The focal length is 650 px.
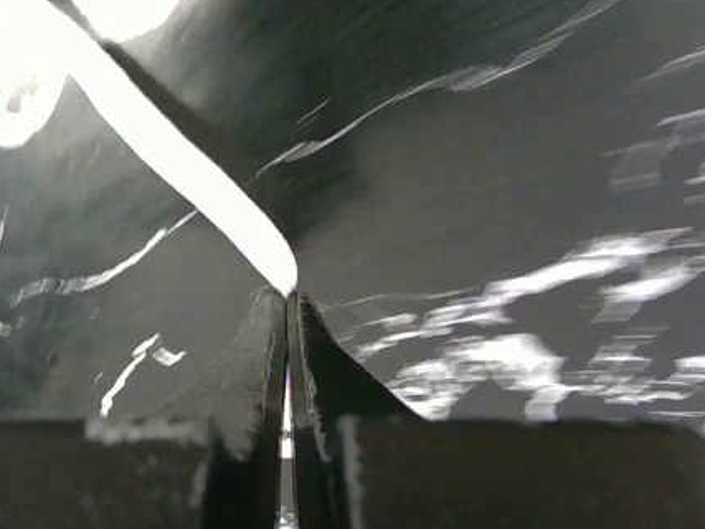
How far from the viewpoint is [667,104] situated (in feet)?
0.501

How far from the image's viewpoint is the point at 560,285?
0.177 meters

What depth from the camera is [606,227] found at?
0.169 m

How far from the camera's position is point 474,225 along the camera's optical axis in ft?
0.536

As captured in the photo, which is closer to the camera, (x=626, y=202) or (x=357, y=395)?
(x=357, y=395)

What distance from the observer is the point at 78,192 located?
145 millimetres

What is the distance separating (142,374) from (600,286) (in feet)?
0.412

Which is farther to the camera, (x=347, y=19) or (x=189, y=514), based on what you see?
(x=347, y=19)

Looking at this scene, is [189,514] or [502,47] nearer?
[189,514]

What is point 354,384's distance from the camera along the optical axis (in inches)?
3.61

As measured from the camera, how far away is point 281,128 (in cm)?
14.4

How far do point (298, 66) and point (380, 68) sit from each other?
0.018 m

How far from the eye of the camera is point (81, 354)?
0.170m

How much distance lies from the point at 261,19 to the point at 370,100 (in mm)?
30

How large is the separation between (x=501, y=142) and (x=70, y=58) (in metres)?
0.098

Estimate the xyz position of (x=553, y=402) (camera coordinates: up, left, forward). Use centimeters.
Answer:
(-4.0, -5.9, 19.9)

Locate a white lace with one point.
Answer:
(139,131)

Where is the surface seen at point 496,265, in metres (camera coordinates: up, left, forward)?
(0.000, -0.037, 0.171)
